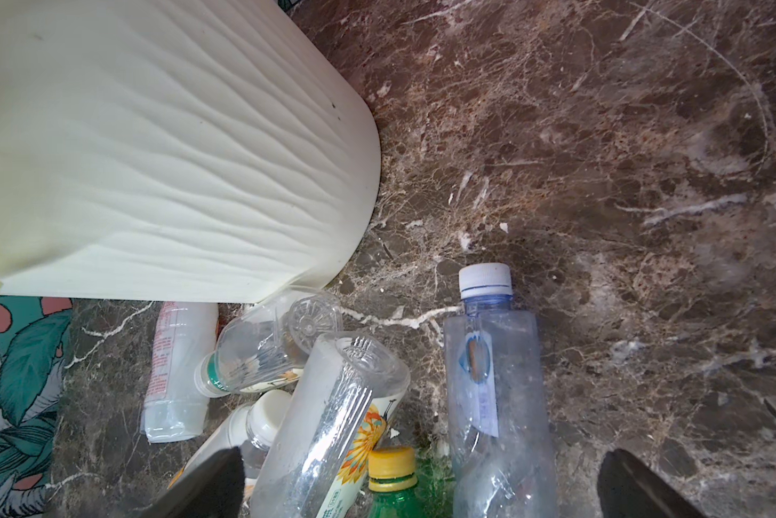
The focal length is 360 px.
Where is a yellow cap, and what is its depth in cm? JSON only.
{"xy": [392, 462], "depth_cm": 22.2}
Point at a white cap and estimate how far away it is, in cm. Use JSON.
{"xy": [485, 277], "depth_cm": 21.3}
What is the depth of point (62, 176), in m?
0.146
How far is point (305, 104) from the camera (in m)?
0.239
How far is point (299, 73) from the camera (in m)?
0.238
